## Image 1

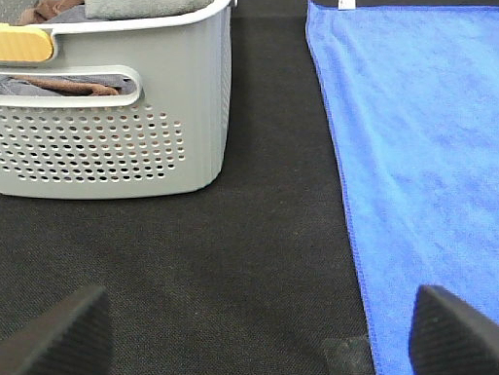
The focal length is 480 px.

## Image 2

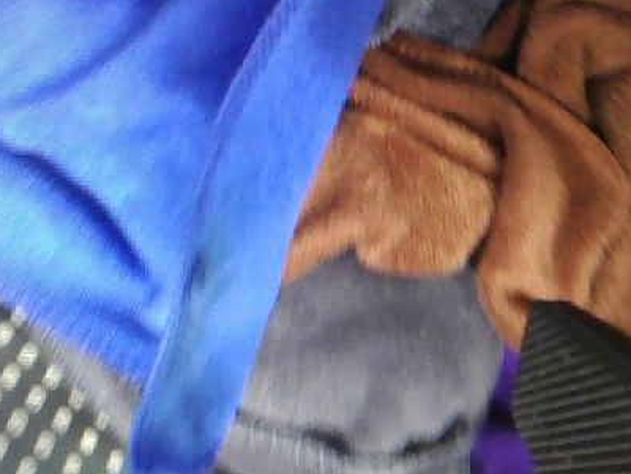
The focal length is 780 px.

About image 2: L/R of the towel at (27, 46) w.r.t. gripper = Left.
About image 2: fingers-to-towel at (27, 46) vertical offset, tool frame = Up 3 cm.
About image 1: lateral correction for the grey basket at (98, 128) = Left 13 cm.
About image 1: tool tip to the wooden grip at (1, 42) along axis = 23 cm.
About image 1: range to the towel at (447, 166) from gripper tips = 44 cm.
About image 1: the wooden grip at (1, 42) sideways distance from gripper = Left 16 cm.
